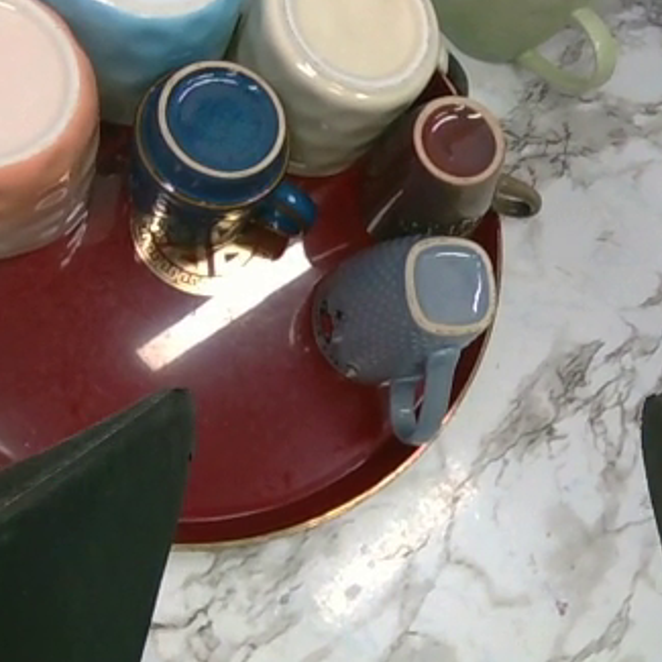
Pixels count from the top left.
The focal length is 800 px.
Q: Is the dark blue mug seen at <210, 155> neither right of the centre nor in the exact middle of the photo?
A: yes
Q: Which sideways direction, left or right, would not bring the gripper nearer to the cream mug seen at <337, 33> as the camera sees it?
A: right
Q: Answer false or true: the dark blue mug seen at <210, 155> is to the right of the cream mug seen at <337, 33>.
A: false
